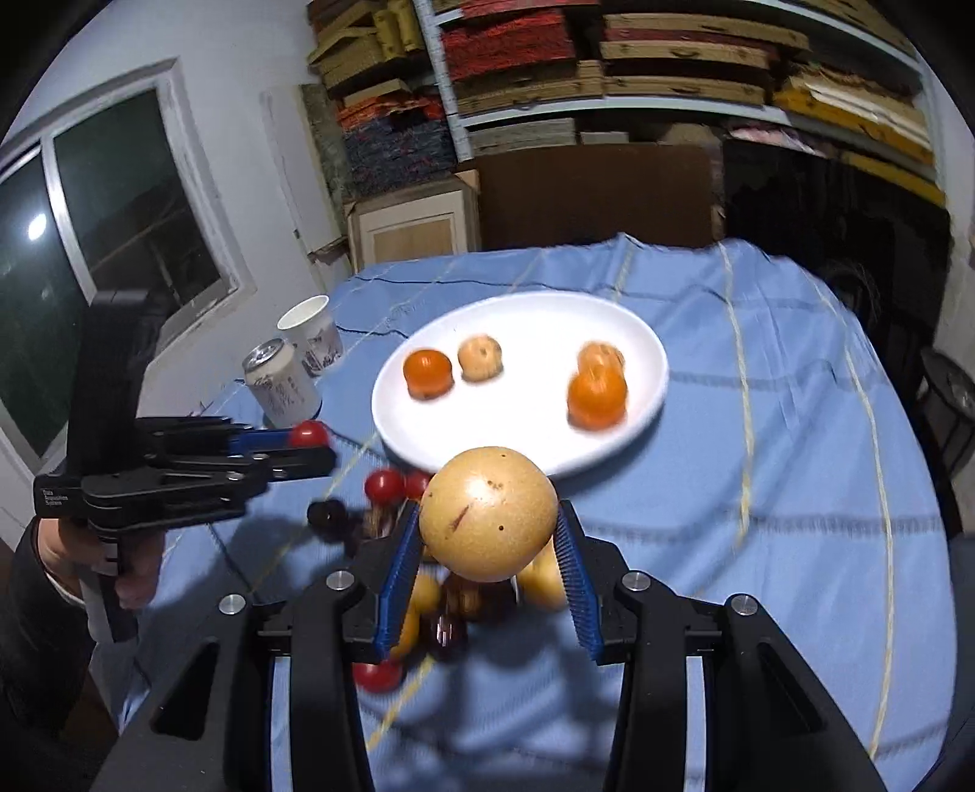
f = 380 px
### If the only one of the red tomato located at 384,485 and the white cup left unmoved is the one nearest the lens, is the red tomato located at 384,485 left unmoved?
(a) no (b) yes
(b) yes

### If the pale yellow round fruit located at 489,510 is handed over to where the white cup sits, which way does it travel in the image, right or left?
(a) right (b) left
(b) left

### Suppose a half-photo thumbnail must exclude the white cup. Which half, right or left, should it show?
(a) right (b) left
(a) right

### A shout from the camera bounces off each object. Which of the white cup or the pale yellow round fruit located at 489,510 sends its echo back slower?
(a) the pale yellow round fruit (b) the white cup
(b) the white cup

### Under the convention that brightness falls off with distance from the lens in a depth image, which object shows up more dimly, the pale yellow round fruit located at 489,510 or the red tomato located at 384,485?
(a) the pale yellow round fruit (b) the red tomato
(b) the red tomato

